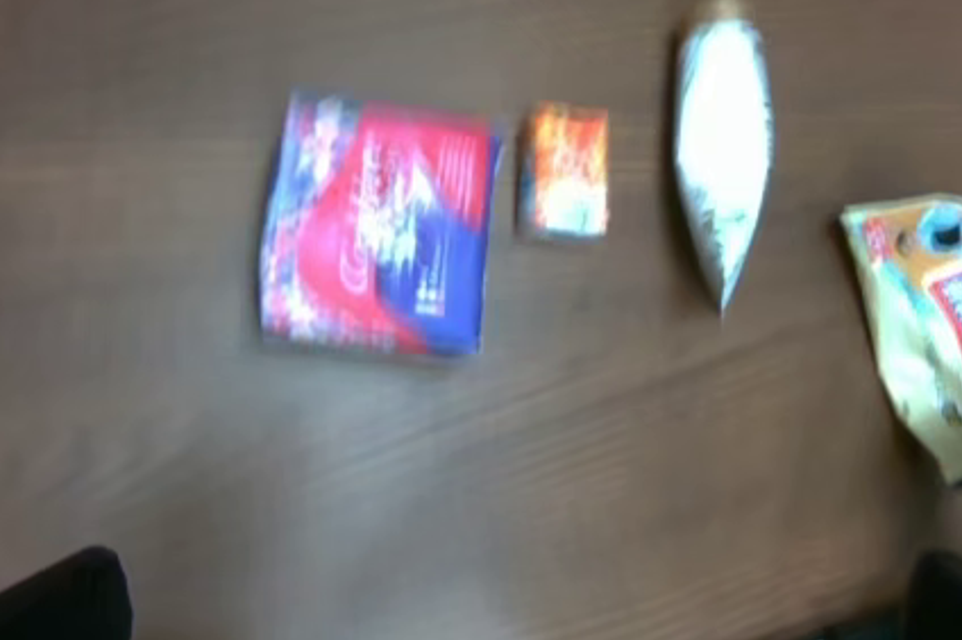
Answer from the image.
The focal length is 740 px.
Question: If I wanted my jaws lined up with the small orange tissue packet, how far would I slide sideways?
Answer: 1.6 in to the right

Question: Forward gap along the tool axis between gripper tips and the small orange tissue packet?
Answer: 15.7 in

